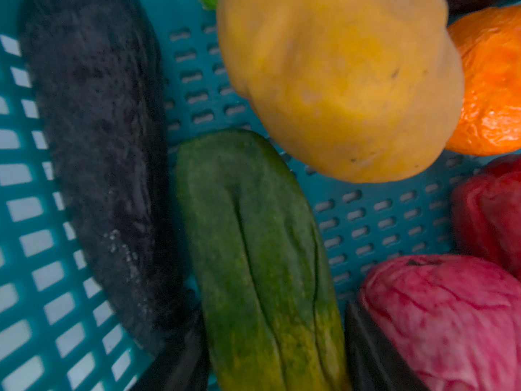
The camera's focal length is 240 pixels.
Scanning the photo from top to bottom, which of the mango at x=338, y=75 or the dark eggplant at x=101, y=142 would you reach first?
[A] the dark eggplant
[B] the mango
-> B
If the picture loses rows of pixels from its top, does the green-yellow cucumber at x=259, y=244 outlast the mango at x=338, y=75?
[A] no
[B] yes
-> B
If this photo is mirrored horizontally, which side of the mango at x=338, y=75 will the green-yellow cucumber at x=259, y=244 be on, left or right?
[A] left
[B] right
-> B
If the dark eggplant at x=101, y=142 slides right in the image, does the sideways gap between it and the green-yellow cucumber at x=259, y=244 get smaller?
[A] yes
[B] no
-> A
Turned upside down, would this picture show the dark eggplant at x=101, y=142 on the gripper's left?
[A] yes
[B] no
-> B
